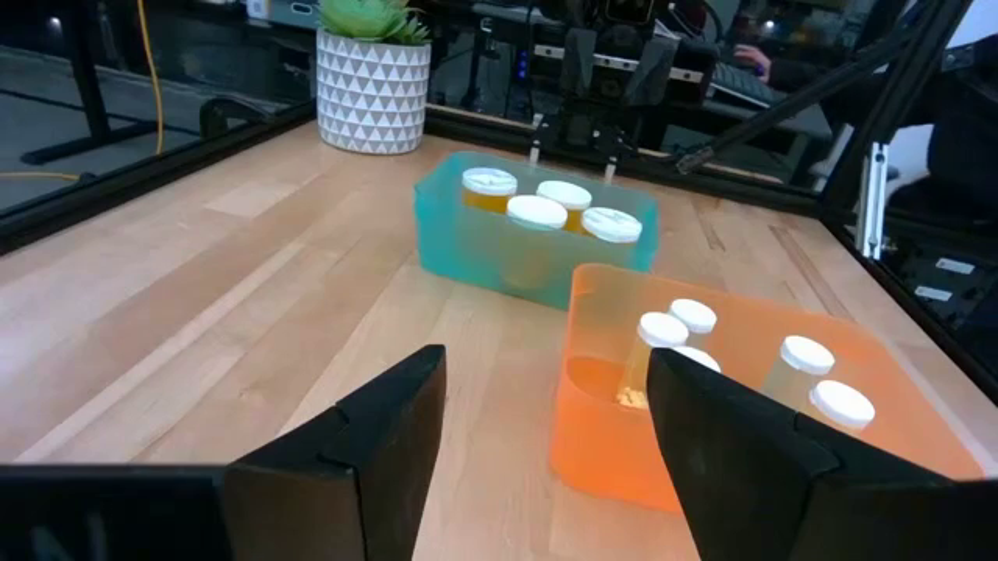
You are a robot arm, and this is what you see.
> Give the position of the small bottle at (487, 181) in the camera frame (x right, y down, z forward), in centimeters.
[-1.3, -8.4, 40.8]
